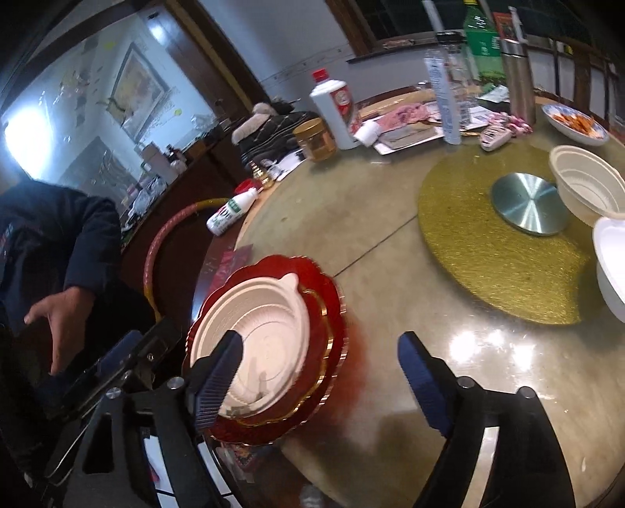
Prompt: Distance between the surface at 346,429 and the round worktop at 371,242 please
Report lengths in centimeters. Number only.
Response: 23.9

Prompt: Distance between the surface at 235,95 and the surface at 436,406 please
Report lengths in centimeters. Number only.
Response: 175.2

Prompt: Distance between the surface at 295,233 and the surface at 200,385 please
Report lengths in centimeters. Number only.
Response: 36.2

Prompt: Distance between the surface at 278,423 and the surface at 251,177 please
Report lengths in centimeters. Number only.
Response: 58.4

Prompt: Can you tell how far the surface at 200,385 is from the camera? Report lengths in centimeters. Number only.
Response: 7.1

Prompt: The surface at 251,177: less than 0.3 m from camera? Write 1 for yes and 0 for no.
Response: 0

